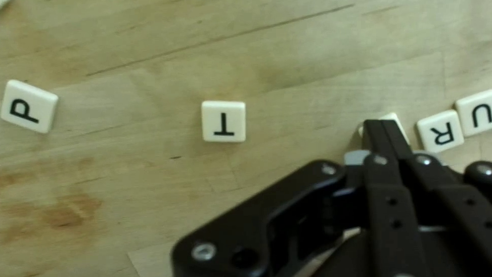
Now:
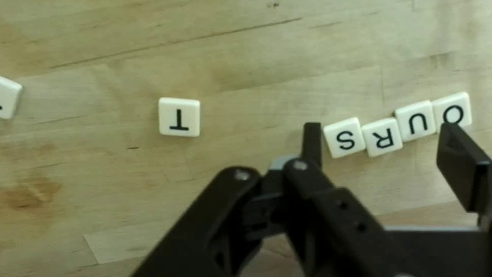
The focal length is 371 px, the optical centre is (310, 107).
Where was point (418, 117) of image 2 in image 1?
[483, 108]
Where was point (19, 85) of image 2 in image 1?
[55, 96]
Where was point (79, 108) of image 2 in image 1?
[118, 117]
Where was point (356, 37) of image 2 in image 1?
[414, 22]
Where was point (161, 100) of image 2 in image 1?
[203, 103]
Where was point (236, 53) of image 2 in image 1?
[283, 48]
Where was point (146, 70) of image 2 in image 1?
[187, 72]
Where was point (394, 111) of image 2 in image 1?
[455, 103]
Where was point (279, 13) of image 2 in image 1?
[329, 0]
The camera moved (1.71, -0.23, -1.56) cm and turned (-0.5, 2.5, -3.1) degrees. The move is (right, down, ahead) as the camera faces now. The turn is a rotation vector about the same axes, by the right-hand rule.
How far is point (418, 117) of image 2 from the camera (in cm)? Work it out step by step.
Same point in image 1: (483, 108)
Lens distortion: small
With the camera's turn undone = (483, 108) rotated by (0.5, -2.5, 3.1) degrees = (463, 114)
Parallax in x = 463 - 418 = 45 px
Pixels from centre = 463 - 310 = 153 px
Depth = (focal length · move right - pixels from centre · move ahead) / parallax = (371 · 1.71 - 153 · (-1.56)) / 45 = (634.41 - (-238.68)) / 45 = 873.09 / 45 = 19.4 cm
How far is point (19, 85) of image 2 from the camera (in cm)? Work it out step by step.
Same point in image 1: (55, 96)
Lens distortion: small
With the camera's turn undone = (55, 96) rotated by (0.5, -2.5, 3.1) degrees = (31, 78)
Parallax in x = 31 - 19 = 12 px
Pixels from centre = 31 - 310 = -279 px
Depth = (focal length · move right - pixels from centre · move ahead) / parallax = (371 · 1.71 - (-279) · (-1.56)) / 12 = (634.41 - 435.24) / 12 = 199.17 / 12 = 16.6 cm
